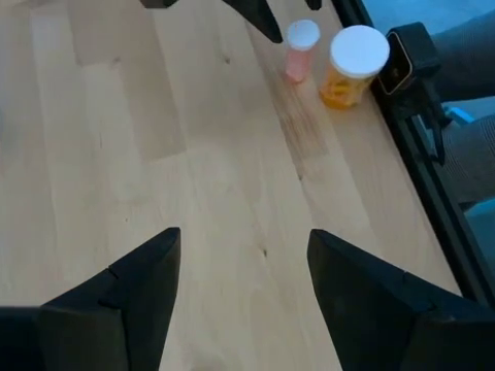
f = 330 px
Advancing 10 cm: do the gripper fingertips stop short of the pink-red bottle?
yes

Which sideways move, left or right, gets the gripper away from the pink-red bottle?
left

